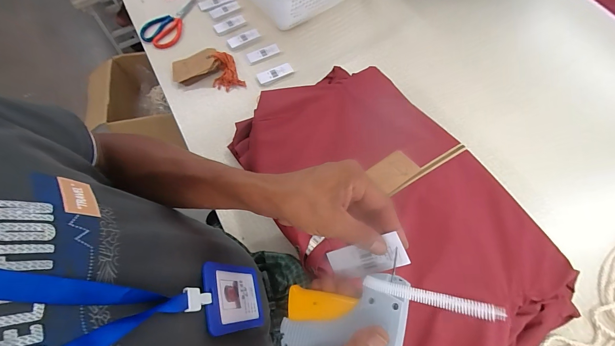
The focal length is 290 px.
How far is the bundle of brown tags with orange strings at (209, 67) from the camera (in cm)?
70.4
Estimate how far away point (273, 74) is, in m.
0.713
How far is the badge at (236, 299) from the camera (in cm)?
32.8
